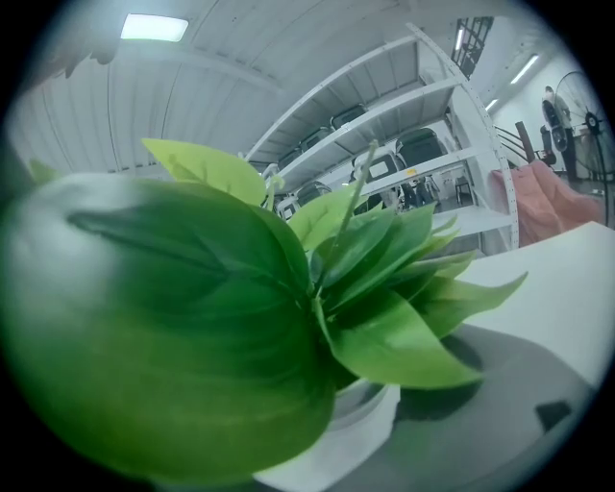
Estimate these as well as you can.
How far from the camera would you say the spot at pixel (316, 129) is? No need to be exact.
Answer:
979 mm.
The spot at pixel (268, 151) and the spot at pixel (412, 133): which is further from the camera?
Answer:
The spot at pixel (268, 151).
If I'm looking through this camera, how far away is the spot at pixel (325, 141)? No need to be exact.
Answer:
863 mm.
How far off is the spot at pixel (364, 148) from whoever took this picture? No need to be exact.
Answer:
1149 mm.
